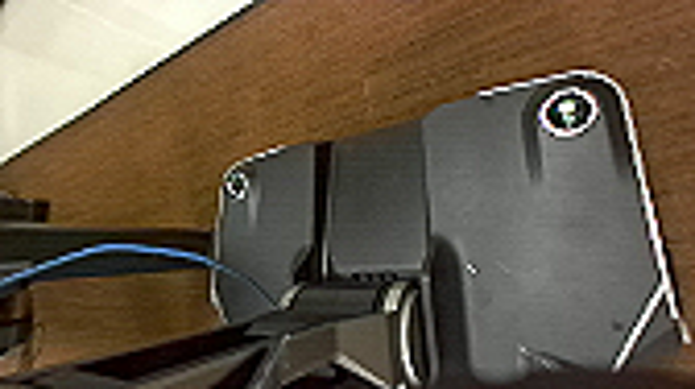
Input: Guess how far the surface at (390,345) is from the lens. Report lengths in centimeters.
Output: 38.0
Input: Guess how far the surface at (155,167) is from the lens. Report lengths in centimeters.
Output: 124.0
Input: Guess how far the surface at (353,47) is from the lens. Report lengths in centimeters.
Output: 78.6
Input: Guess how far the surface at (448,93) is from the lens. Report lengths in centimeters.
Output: 63.6
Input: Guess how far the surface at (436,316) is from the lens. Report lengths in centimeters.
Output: 44.3
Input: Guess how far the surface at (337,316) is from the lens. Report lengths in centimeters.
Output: 38.7
